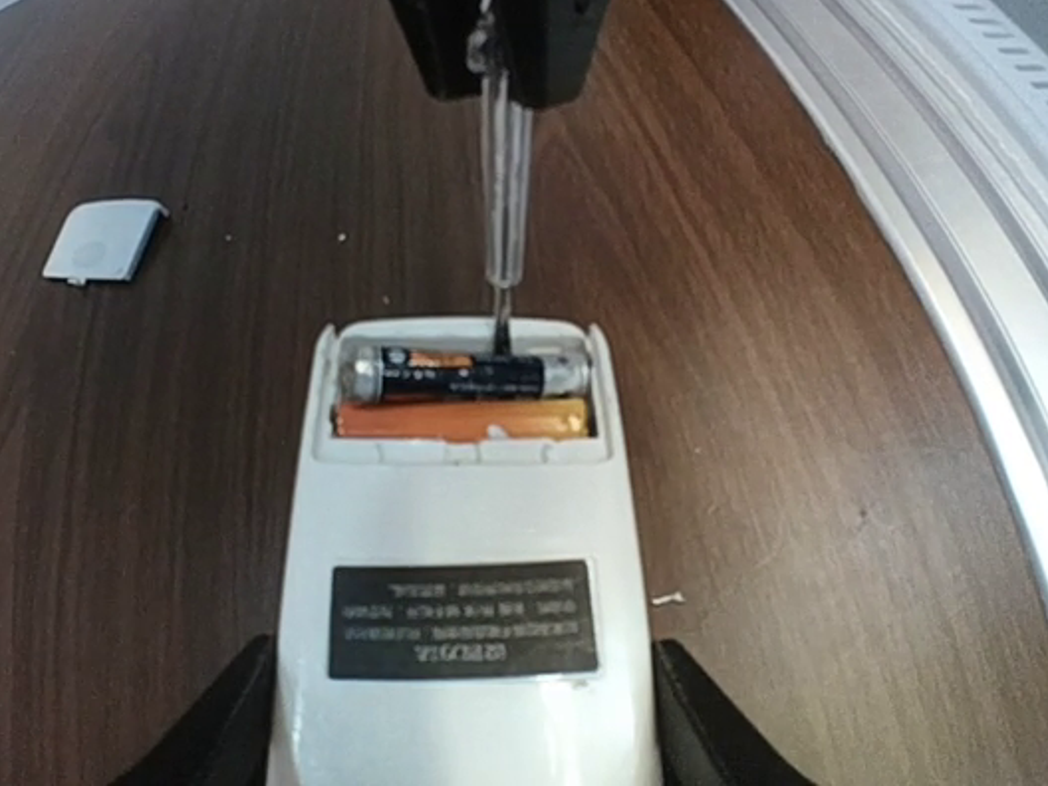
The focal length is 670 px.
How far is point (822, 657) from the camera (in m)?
0.108
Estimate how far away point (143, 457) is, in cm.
16.9
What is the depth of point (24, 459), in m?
0.178
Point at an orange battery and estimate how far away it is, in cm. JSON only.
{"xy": [540, 417], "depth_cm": 11.2}
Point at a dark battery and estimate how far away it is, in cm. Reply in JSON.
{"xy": [382, 374], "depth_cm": 11.7}
